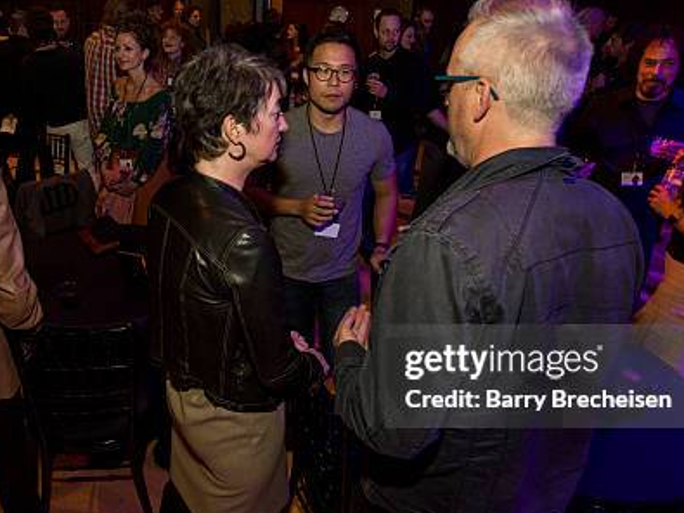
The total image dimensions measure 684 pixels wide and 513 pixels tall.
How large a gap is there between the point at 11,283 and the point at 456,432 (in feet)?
4.78

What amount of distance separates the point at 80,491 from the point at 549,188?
2.55m

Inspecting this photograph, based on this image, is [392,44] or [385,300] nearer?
[385,300]

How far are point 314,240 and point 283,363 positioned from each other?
3.93ft

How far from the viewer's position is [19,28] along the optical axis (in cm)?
721

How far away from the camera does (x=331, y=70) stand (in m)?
2.71

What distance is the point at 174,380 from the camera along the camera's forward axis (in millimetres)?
1766

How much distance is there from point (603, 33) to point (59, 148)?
24.4 ft

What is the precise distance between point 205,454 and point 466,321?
37.2 inches

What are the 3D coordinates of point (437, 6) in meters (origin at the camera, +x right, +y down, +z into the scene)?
(1.65, -4.38, 11.09)

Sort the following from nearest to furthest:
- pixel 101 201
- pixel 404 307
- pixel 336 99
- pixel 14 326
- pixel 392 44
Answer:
pixel 404 307 < pixel 14 326 < pixel 336 99 < pixel 101 201 < pixel 392 44

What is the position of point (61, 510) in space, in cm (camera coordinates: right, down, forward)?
(-127, 115, 268)

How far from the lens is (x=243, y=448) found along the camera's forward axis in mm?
1747

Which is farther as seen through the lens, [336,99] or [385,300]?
[336,99]

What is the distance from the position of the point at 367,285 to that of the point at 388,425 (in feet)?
12.7

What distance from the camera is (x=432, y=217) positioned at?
1239 mm

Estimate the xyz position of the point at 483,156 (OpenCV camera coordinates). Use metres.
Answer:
(0.30, -0.21, 1.36)

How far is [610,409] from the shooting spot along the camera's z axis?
184 cm

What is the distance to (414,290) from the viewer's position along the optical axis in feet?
3.97

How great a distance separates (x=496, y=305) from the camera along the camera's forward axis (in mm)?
1212

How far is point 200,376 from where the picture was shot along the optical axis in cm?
170

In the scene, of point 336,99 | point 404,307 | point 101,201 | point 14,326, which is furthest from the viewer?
point 101,201

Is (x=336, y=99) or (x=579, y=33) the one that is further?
(x=336, y=99)
